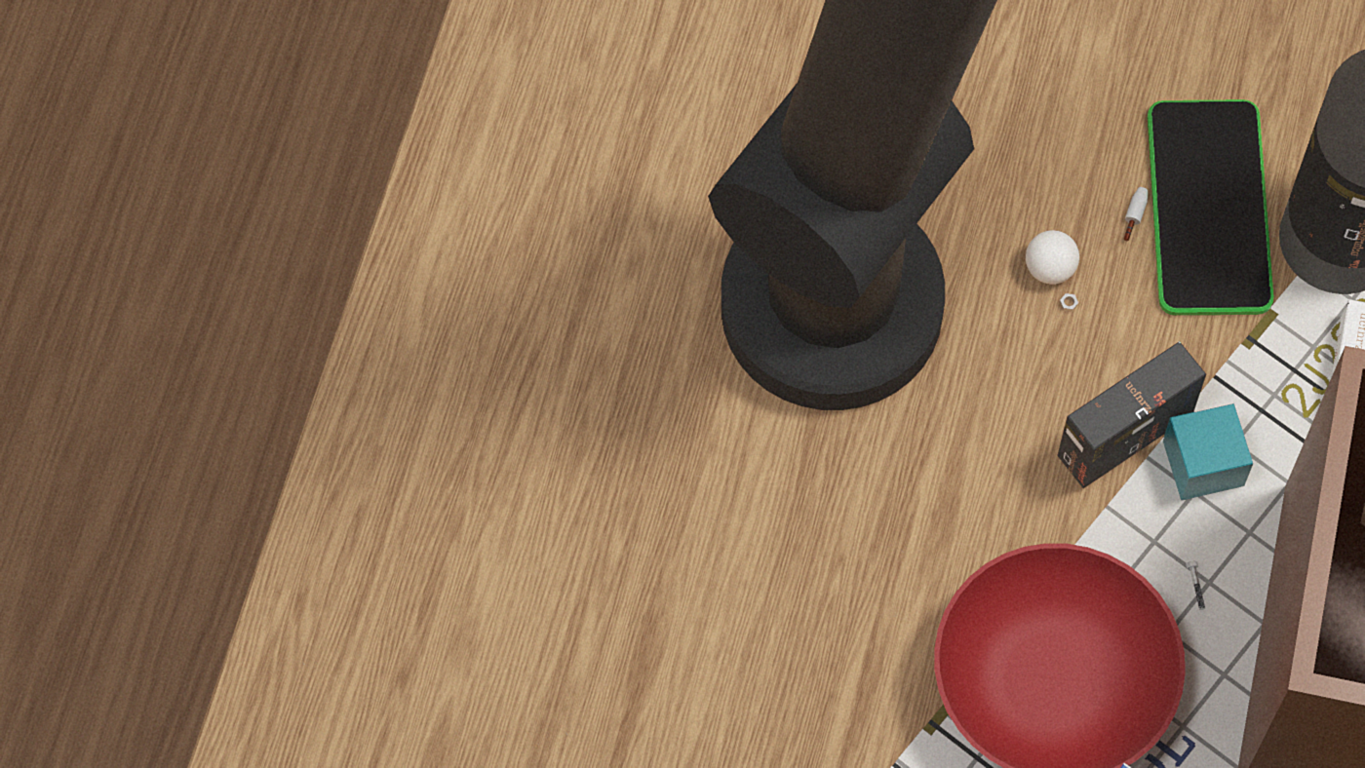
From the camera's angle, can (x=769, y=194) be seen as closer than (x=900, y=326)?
Yes

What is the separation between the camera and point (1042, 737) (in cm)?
206.6

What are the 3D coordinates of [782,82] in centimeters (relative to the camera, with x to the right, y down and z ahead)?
(6.3, -19.1, 223.5)

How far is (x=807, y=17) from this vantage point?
7.390 ft

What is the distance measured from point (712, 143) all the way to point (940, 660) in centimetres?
37.9

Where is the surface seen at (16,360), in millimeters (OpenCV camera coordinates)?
(-600, -22, 3178)

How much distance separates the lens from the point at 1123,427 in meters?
2.07

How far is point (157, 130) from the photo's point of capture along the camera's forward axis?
10.705 ft

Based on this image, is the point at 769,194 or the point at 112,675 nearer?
the point at 769,194

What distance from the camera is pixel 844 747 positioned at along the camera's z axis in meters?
2.07

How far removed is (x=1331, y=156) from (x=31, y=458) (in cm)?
147.5

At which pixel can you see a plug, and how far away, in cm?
(1136,211), 218.8 cm

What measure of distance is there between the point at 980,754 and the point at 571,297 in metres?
0.38

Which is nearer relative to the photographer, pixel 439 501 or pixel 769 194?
pixel 769 194

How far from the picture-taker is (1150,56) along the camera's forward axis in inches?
88.16

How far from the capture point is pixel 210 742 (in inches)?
81.78

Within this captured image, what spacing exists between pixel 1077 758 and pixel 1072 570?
112mm

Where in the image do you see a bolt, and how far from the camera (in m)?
(1196, 583), 2.100 m

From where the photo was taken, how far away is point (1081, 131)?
7.284ft
